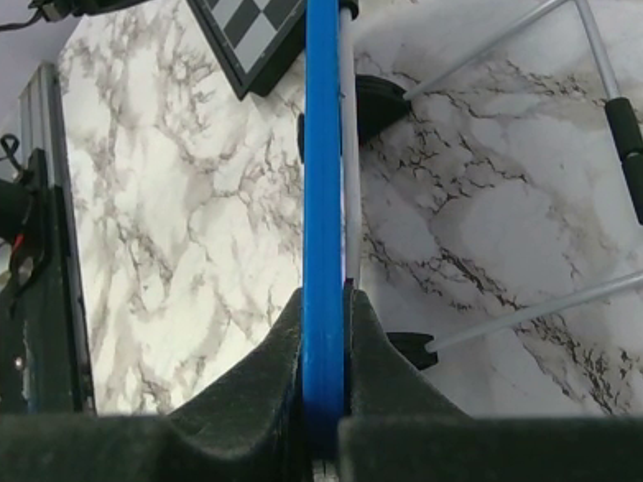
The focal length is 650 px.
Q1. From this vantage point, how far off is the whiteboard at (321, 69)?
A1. 11.2 centimetres.

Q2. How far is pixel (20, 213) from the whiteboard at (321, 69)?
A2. 68.1 centimetres.

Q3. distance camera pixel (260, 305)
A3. 39.7 centimetres.

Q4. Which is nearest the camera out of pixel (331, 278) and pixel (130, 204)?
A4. Pixel (331, 278).

